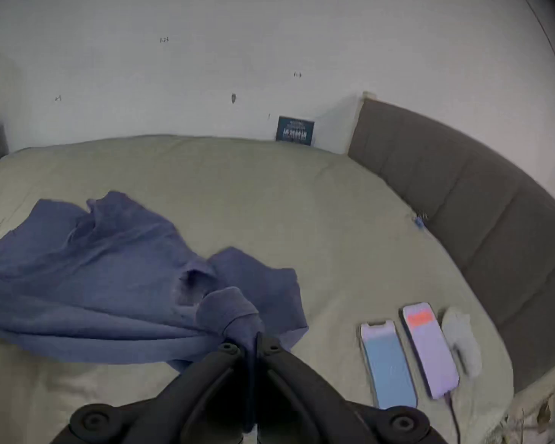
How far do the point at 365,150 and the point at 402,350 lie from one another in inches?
31.25

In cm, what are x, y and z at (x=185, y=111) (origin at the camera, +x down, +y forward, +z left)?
(-52.9, 87.0, 41.5)

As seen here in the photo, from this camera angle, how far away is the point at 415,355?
24.2 cm

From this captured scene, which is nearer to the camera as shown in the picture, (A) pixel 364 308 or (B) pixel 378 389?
(B) pixel 378 389

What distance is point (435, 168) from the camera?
49.2 cm

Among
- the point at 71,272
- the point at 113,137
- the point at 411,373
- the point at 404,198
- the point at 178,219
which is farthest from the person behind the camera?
the point at 113,137

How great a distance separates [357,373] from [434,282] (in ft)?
0.878

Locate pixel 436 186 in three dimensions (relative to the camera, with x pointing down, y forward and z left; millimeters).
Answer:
(-104, 487, -434)

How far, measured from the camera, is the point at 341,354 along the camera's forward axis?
23.5 centimetres

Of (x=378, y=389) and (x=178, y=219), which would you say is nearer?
(x=378, y=389)

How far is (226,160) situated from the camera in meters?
0.650

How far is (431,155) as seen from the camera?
0.508m

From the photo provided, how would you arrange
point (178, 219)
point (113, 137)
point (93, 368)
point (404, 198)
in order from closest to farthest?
point (93, 368) < point (178, 219) < point (404, 198) < point (113, 137)

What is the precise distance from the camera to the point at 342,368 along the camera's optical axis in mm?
219

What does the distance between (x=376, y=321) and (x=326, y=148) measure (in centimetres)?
98.1

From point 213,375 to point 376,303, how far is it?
1.028 ft

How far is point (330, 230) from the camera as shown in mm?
433

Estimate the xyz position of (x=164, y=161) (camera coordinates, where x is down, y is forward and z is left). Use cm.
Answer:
(-19.1, 58.2, 33.7)

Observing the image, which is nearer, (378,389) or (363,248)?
(378,389)

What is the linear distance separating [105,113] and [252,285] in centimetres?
114.0

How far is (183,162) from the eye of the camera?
59.0 centimetres

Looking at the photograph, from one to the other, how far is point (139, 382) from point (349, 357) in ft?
0.829

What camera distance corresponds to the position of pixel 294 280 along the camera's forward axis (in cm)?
29.4
